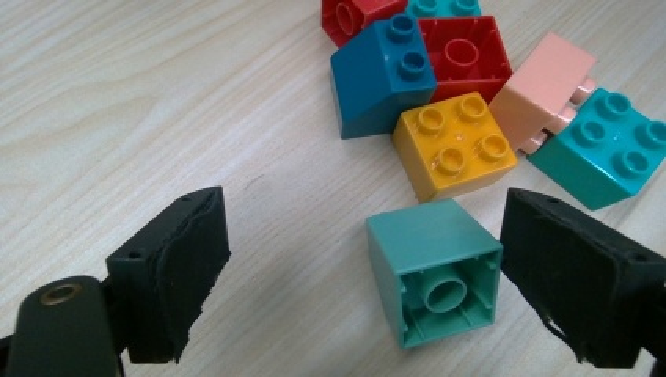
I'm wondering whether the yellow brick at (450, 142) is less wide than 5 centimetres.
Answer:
yep
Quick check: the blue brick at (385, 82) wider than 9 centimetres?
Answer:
nope
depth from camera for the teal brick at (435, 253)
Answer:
Approximately 8.4 centimetres.
